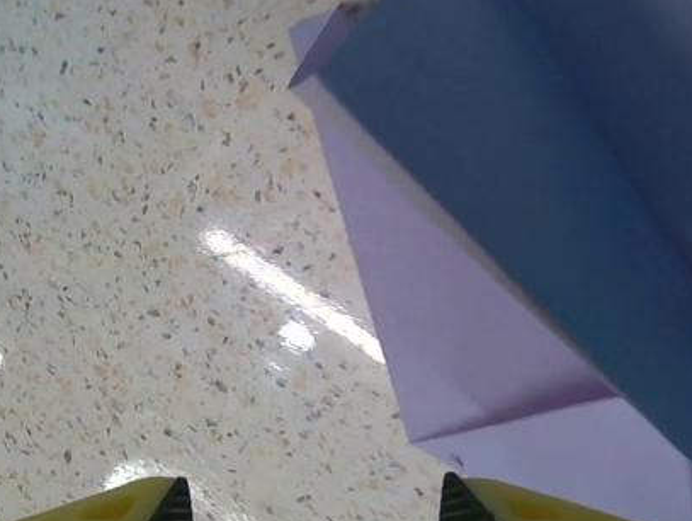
Looking at this photo, what's the depth of point (150, 4)? Tell me briefly. Answer: Looks like 17.6 centimeters.
What depth does the camera see point (395, 293) at? Tell me briefly. Answer: Around 16.7 centimeters.
What's the camera depth reading for point (558, 266)? Tell me briefly. Answer: The depth is 10.9 centimeters.
What's the camera depth reading for point (339, 387)? Tell me briefly. Answer: I'd estimate 18.1 centimeters.
In three-dimensional space, how far apart are point (527, 130) and point (145, 315)? Tell me briefly. Answer: Just about 13.1 centimeters.
